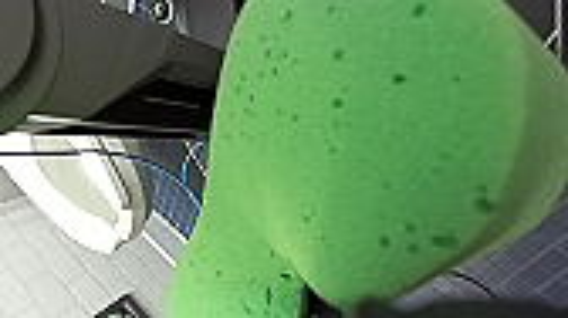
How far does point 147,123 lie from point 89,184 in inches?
30.35

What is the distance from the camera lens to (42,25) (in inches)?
5.19

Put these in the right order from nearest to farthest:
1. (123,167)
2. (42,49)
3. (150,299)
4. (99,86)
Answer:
1. (42,49)
2. (99,86)
3. (123,167)
4. (150,299)

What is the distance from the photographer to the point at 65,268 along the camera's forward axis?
1.103 metres

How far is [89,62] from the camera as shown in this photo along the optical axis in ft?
0.555

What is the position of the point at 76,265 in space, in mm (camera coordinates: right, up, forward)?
(-765, -398, 1123)

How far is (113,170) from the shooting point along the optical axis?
63.9 centimetres

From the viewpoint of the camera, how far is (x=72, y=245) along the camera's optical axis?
117.6 cm

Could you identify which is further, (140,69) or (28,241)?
(28,241)

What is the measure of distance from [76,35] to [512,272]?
703 mm

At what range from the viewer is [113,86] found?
0.614 feet

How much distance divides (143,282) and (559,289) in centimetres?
119.7

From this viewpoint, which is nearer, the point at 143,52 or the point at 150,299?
the point at 143,52

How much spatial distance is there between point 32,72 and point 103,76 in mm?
50

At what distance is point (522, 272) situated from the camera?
1.703ft

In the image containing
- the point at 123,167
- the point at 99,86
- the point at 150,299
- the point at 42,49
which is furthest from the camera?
the point at 150,299

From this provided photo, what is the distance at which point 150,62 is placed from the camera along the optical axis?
207 mm

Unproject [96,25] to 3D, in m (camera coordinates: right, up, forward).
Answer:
(-0.105, 0.080, 0.172)

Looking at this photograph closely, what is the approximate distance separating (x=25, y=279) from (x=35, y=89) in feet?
4.217

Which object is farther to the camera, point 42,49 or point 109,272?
point 109,272

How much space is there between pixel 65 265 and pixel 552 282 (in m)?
1.421

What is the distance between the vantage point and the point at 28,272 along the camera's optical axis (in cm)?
106.5

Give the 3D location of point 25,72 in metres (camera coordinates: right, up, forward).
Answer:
(-0.110, 0.039, 0.129)
